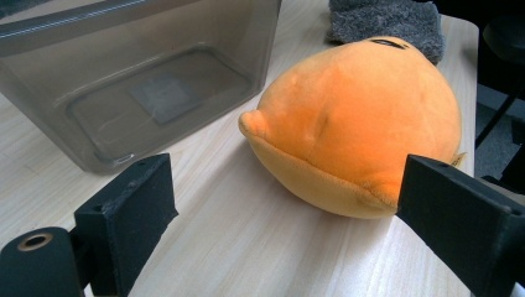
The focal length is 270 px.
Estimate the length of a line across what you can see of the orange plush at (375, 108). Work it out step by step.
True size ≈ 11.9 cm
Edges: (288, 188), (427, 61)
Size in pixels = √((427 − 288)² + (188 − 61)²) = 188 px
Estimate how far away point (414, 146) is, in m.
0.139
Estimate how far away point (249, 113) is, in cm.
17.2
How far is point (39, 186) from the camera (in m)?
0.209
